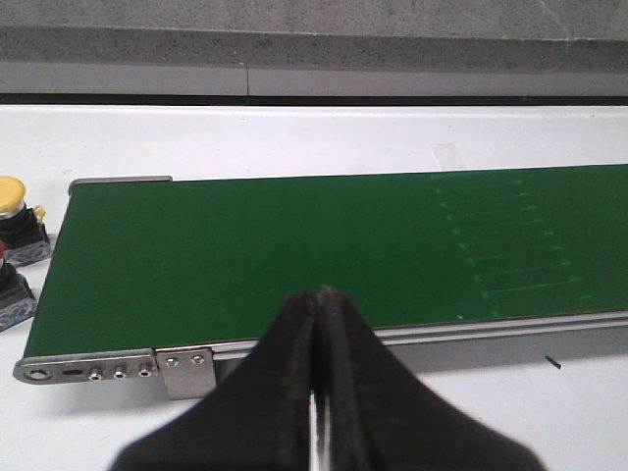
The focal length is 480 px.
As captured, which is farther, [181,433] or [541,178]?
[541,178]

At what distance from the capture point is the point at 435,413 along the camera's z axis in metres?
0.069

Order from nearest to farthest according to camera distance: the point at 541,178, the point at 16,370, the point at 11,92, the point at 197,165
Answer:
1. the point at 16,370
2. the point at 541,178
3. the point at 197,165
4. the point at 11,92

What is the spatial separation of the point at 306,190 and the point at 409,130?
232 mm

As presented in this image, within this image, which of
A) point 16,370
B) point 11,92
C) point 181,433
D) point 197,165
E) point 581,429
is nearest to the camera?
point 181,433

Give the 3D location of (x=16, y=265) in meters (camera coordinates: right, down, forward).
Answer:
(-0.249, 0.043, 0.404)

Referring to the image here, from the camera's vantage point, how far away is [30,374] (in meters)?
0.287

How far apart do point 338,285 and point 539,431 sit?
180 mm

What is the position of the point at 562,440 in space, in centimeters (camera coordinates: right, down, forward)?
(17.7, 16.1, 34.5)

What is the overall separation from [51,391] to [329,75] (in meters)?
0.426

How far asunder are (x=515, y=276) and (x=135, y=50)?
439 mm

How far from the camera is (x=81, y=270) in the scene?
1.083ft

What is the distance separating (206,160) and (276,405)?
1.533ft

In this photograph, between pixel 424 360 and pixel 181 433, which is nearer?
pixel 181 433

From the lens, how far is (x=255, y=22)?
52.9 centimetres

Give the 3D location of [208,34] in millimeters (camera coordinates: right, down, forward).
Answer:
(-113, -191, 516)

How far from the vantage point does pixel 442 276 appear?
0.349 metres

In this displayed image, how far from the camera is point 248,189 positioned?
1.293 ft

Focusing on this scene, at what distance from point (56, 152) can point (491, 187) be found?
43.3 centimetres

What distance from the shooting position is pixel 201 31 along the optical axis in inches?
20.11

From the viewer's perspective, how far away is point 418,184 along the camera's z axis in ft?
1.355

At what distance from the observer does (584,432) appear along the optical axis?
35.0 centimetres
